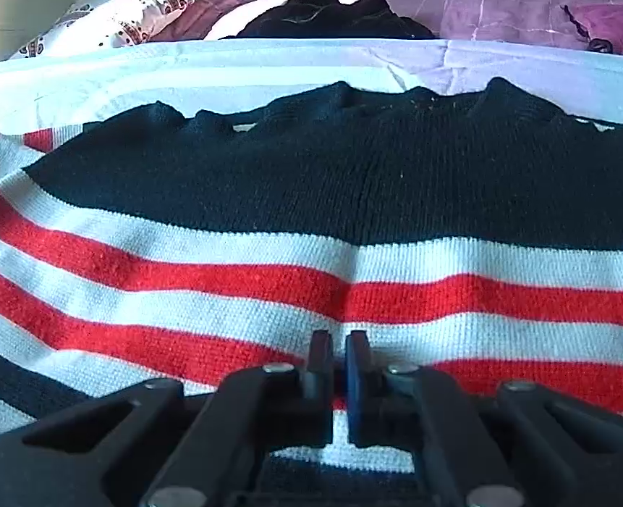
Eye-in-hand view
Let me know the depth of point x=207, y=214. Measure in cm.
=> 22.2 centimeters
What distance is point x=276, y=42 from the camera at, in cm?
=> 40.0 centimeters
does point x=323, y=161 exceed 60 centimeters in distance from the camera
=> no
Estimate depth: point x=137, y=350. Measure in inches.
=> 7.0 inches
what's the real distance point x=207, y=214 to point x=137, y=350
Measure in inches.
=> 2.7 inches
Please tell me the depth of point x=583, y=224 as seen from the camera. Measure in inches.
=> 7.4 inches
